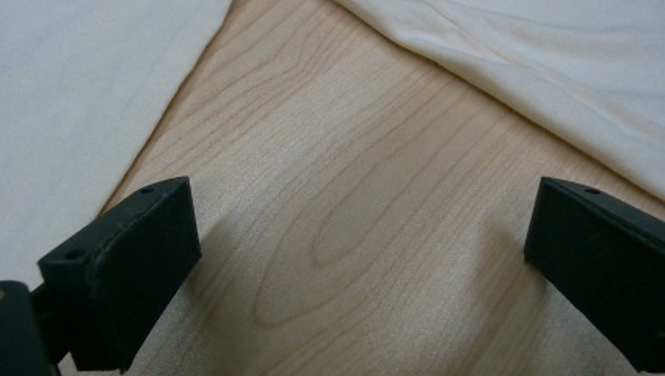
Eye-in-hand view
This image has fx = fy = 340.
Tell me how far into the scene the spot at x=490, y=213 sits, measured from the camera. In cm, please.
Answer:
~10.0 cm
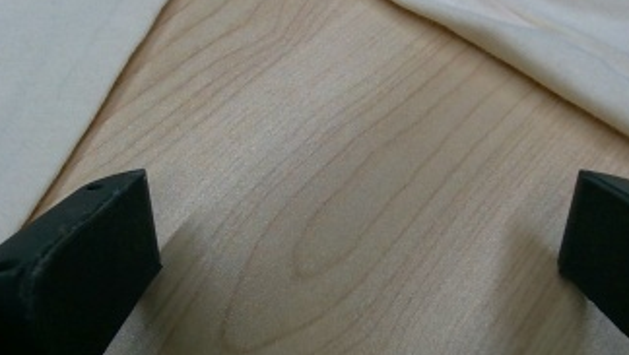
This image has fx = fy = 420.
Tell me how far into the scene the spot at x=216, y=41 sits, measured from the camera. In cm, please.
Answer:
~12.5 cm
